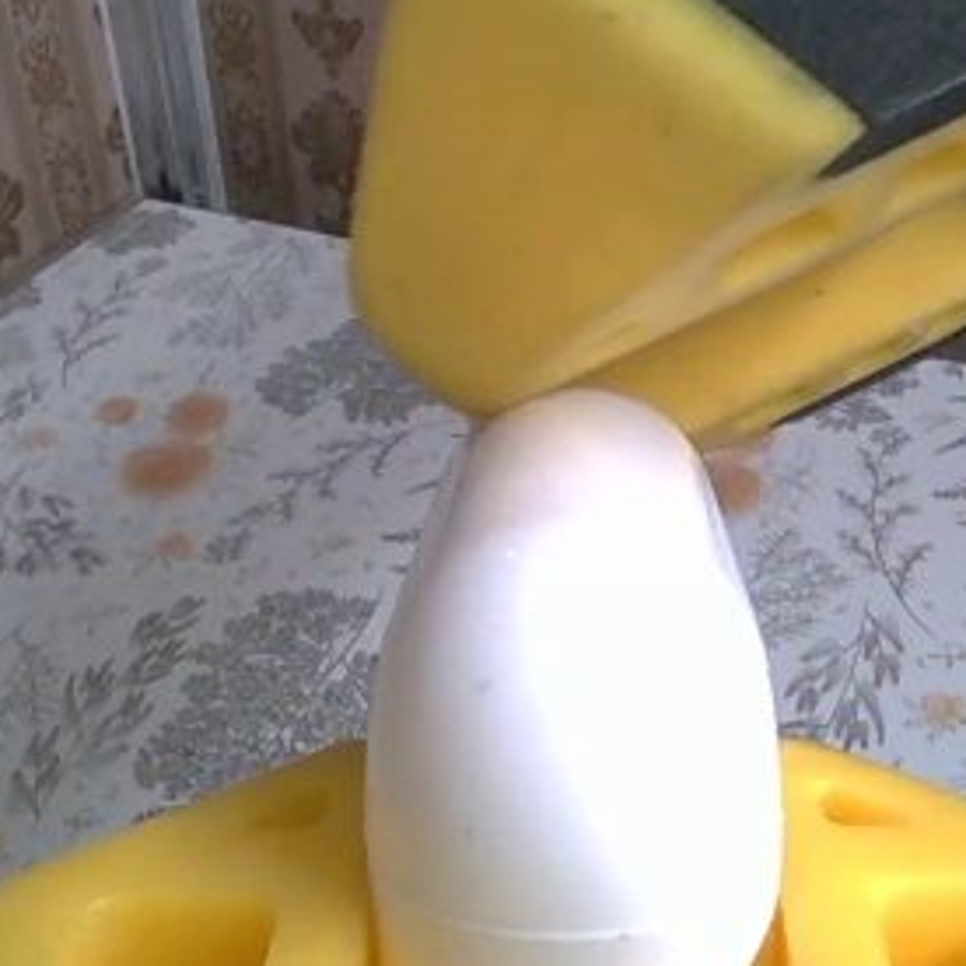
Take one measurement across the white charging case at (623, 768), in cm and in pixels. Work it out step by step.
Physical span ≈ 2.0 cm
Opposite edges: (365, 768), (778, 768)
Span in pixels = 778 - 365 = 413 px
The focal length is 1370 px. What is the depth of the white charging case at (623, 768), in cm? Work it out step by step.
Depth = focal length × physical span / span in pixels = 1370 × 2.0 / 413 = 6.6 cm
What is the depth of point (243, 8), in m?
0.812
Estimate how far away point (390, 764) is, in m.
0.065
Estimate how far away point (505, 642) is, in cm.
6.5
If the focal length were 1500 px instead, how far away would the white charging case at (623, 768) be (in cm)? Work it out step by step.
Depth = focal length × physical span / span in pixels = 1500 × 2.0 / 413 = 7.3 cm
